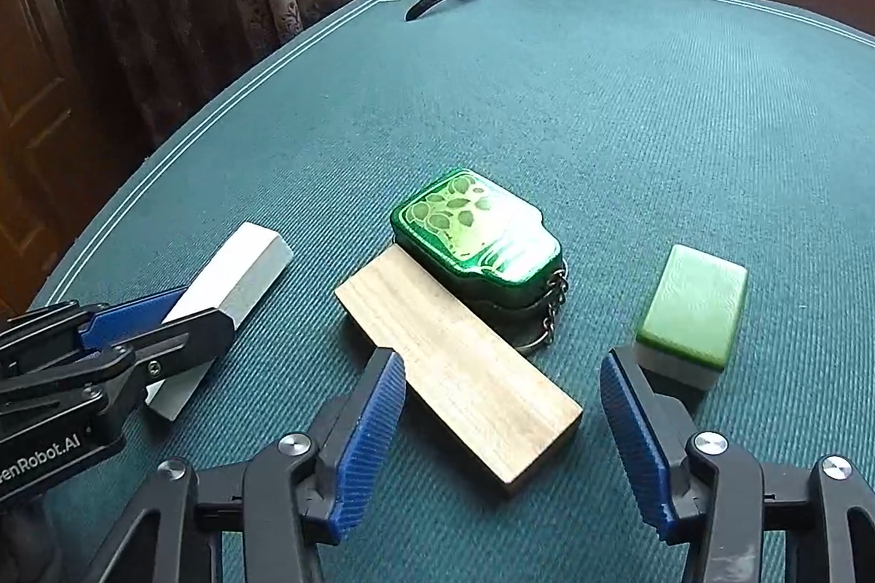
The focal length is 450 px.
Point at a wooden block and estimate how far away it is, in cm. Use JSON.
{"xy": [496, 402], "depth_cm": 12.0}
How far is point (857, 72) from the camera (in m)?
0.260
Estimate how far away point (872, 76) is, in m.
0.256
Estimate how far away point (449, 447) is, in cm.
12.7
